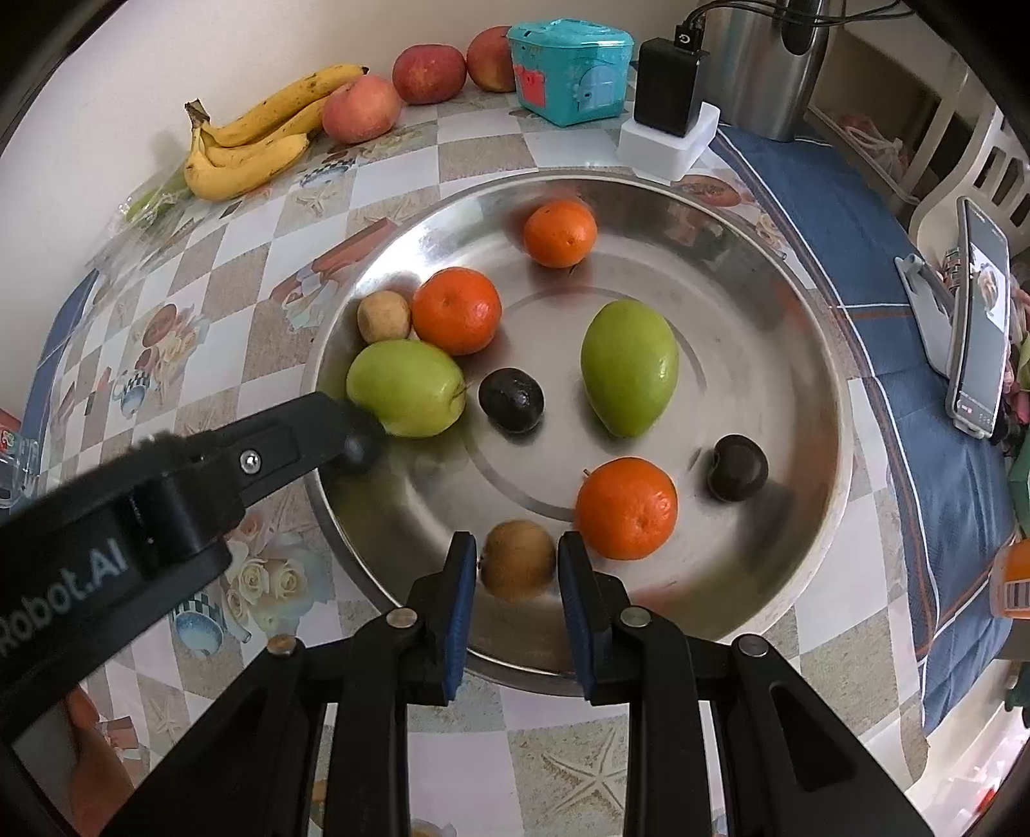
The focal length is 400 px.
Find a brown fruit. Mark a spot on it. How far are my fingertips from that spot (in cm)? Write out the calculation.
Where the fingertips would meet: at (516, 551), depth ≈ 12.9 cm
Brown fruit: at (519, 557), depth ≈ 10.7 cm
Forward = object depth - fingertip depth = 10.7 - 12.9 = -2.2 cm
Right of the fingertips ≈ 0.1 cm
Down from the fingertips ≈ -0.5 cm
Total distance = √(forward² + right² + down²) = √((-2.2)² + 0.1² + (-0.5)²) = 2.3 cm
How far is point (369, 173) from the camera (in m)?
0.235
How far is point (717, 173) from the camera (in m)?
0.210
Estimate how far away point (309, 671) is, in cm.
6.2
